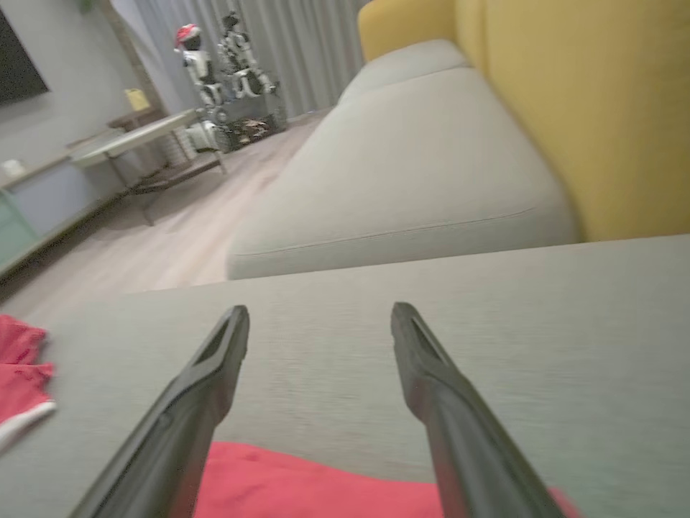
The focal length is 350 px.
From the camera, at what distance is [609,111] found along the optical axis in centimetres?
41.9

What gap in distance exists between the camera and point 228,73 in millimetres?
3193

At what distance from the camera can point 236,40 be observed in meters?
3.053

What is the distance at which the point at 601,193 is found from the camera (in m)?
0.466

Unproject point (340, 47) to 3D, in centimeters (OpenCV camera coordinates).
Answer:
(-5.0, -188.1, 330.6)

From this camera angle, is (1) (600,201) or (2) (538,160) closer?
(1) (600,201)

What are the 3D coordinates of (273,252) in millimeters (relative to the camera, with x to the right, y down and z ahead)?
(-120, -10, 586)

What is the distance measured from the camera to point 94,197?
7.370 ft

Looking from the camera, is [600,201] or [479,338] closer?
[479,338]

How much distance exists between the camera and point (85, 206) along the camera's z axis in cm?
216.7

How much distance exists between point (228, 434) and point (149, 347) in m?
0.182

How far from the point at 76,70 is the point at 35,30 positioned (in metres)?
0.324

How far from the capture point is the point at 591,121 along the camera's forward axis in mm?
463

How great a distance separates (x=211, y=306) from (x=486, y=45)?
1.339 metres

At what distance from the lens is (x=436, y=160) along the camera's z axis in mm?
629

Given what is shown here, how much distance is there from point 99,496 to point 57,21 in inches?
141.70

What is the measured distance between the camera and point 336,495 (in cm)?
16.5

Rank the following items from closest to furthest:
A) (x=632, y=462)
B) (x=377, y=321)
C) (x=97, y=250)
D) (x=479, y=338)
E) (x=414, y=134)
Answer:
(x=632, y=462) → (x=479, y=338) → (x=377, y=321) → (x=414, y=134) → (x=97, y=250)

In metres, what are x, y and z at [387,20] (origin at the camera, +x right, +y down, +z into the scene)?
(0.272, -1.552, 2.441)

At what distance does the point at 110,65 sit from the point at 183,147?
85.0 cm

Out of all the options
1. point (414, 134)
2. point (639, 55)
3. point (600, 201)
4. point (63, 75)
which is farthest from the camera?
point (63, 75)

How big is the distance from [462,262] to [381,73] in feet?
5.313

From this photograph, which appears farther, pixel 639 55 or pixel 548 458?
pixel 639 55
